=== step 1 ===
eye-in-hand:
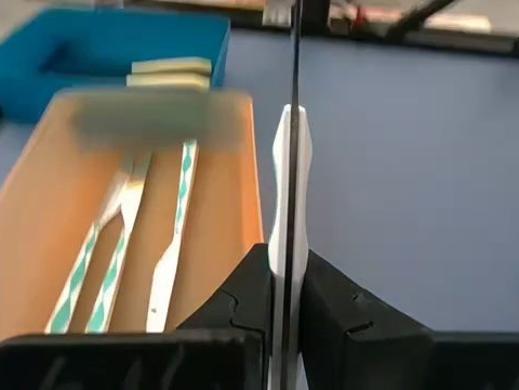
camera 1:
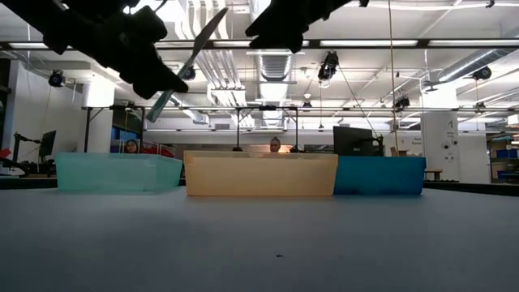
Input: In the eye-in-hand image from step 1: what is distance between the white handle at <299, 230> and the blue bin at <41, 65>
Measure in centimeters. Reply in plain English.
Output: 50 cm
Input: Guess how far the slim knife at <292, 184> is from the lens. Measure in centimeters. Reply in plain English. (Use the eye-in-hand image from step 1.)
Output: Roughly 9 cm.
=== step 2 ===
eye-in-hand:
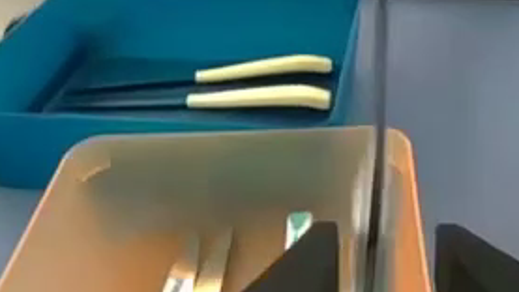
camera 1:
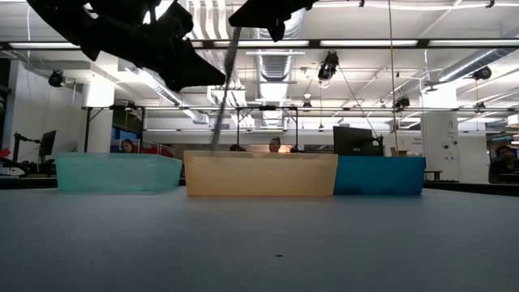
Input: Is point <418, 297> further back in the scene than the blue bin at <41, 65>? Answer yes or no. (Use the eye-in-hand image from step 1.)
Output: no
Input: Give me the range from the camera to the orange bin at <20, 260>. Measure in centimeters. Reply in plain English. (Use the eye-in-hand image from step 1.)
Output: The depth is 26 cm.
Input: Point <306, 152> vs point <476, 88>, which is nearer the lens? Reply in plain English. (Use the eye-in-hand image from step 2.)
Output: It looks like point <306, 152> is nearer.
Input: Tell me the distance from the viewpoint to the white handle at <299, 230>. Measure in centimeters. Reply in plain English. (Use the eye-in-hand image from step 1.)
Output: I'd say 8 cm.
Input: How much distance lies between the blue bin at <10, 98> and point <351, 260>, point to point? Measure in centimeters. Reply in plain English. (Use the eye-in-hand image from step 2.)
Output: Just about 28 cm.
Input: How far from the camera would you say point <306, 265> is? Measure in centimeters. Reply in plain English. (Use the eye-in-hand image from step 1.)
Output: The depth is 9 cm.
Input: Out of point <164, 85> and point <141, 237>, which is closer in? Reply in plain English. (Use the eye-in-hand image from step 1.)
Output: Point <141, 237> is closer.
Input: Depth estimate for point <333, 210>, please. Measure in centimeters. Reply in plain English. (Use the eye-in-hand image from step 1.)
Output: Looks like 34 cm.
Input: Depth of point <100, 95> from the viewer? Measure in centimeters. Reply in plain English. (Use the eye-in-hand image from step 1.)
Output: It's 33 cm away.
